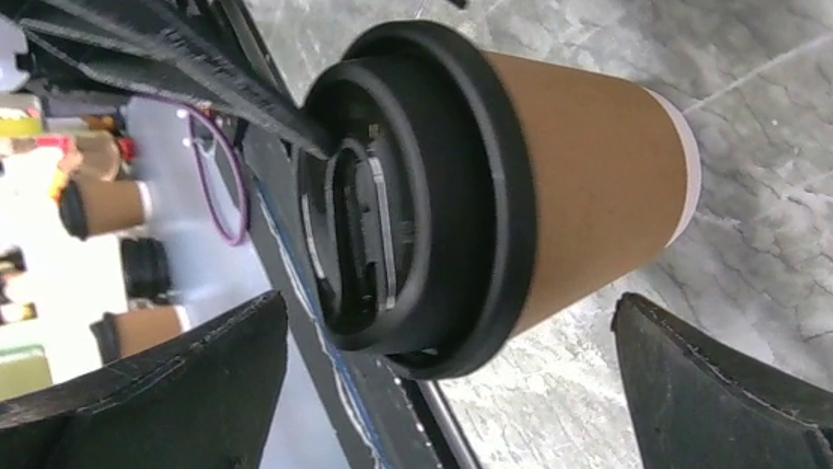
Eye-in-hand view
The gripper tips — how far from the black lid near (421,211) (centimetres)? 3.9 centimeters.
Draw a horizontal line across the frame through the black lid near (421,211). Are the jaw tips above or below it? Below.
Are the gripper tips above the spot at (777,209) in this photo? No.
